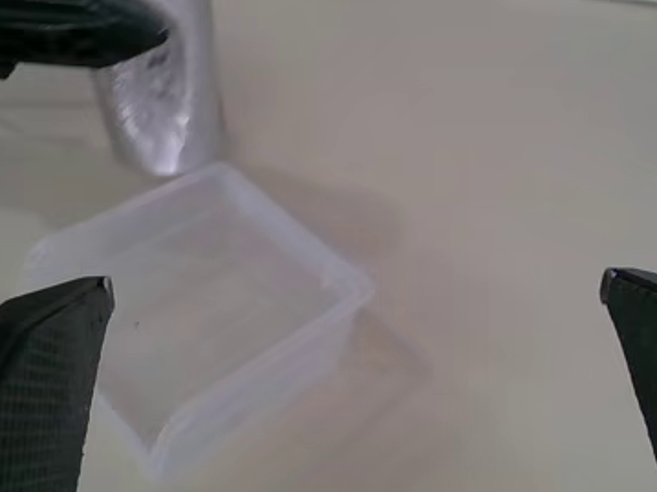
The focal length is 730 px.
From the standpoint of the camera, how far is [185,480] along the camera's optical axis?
10.72 inches

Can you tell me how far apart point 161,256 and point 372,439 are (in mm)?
136

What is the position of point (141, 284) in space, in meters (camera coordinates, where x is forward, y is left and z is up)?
(0.338, 0.088, -0.018)

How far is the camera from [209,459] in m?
0.280

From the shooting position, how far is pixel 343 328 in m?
0.315

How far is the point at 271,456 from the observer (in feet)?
0.933

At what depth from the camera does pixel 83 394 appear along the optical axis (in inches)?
3.61

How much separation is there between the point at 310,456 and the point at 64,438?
0.698 ft

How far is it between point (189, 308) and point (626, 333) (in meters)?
0.255

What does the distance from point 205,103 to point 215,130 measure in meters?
0.025

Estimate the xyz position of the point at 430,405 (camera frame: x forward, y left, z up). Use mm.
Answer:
(308, -43, -67)

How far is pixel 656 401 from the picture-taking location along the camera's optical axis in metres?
0.092

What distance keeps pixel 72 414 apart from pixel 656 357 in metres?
0.073

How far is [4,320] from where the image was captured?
77 millimetres

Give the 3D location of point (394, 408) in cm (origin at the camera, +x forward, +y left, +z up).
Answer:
(30.5, -2.8, -6.8)

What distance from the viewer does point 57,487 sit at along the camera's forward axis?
0.080m

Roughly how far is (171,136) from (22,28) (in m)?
0.103

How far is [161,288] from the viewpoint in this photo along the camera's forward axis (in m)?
0.338
